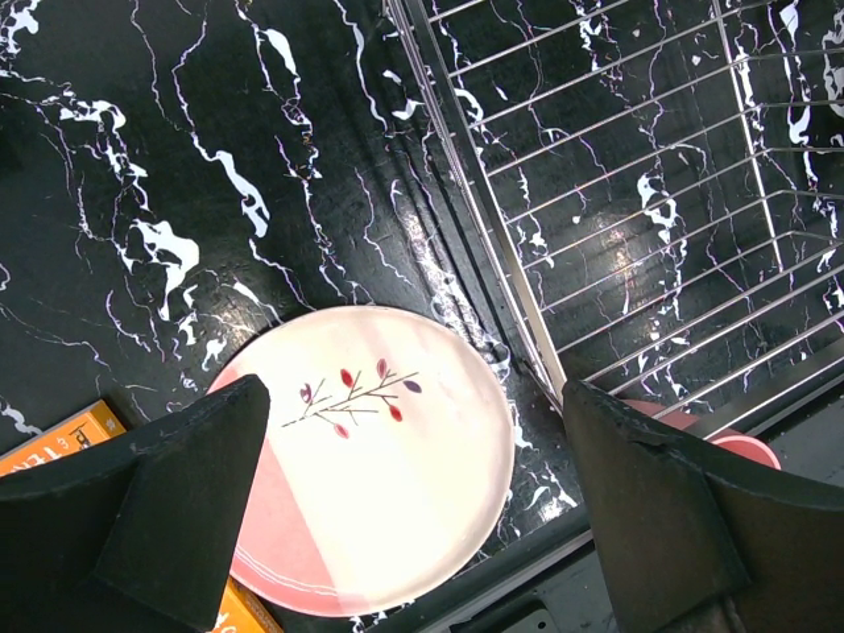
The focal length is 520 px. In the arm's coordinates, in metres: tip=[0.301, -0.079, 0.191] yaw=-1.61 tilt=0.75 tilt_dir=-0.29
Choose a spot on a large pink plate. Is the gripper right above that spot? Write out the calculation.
Large pink plate: at (383, 484)
Going straight down, the gripper lands at: (357, 314)
Offset right in the image ~ 0.017 m
Offset up in the image ~ -0.114 m
Image right, in the arm's axes = (cos(yaw), sin(yaw)) = (cos(-1.61), sin(-1.61)) = (-0.039, -0.999)
Image up, in the arm's axes = (-sin(yaw), cos(yaw)) = (0.999, -0.039)
Move = offset right * image right + offset up * image up = 0.017 * (-0.039, -0.999) + (-0.114) * (0.999, -0.039) = (-0.115, -0.013) m
Target = tip + move = (0.301, -0.079) + (-0.115, -0.013) = (0.186, -0.092) m
Length of the move = sqrt((-0.115)**2 + (-0.013)**2) = 0.116 m
Lined up (within 0.02 m)? 0.116 >= 0.02, so no
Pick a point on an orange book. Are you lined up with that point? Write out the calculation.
Orange book: at (95, 425)
Going straight down, the gripper lands at: (357, 314)
Offset right in the image ~ -0.144 m
Offset up in the image ~ -0.058 m
Image right, in the arm's axes = (cos(yaw), sin(yaw)) = (cos(-1.61), sin(-1.61)) = (-0.039, -0.999)
Image up, in the arm's axes = (-sin(yaw), cos(yaw)) = (0.999, -0.039)
Move = offset right * image right + offset up * image up = -0.144 * (-0.039, -0.999) + (-0.058) * (0.999, -0.039) = (-0.052, 0.146) m
Target = tip + move = (0.301, -0.079) + (-0.052, 0.146) = (0.249, 0.067) m
Length of the move = sqrt((-0.052)**2 + 0.146**2) = 0.155 m
Lined up (within 0.02 m)? 0.155 >= 0.02, so no
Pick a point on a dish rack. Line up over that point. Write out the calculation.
Dish rack: at (699, 223)
Going straight down, the gripper lands at: (357, 314)
Offset right in the image ~ 0.247 m
Offset up in the image ~ 0.062 m
Image right, in the arm's axes = (cos(yaw), sin(yaw)) = (cos(-1.61), sin(-1.61)) = (-0.039, -0.999)
Image up, in the arm's axes = (-sin(yaw), cos(yaw)) = (0.999, -0.039)
Move = offset right * image right + offset up * image up = 0.247 * (-0.039, -0.999) + 0.062 * (0.999, -0.039) = (0.052, -0.249) m
Target = tip + move = (0.301, -0.079) + (0.052, -0.249) = (0.353, -0.328) m
Length of the move = sqrt(0.052**2 + (-0.249)**2) = 0.254 m
Lined up before the move (within 0.02 m)? 0.254 >= 0.02, so no
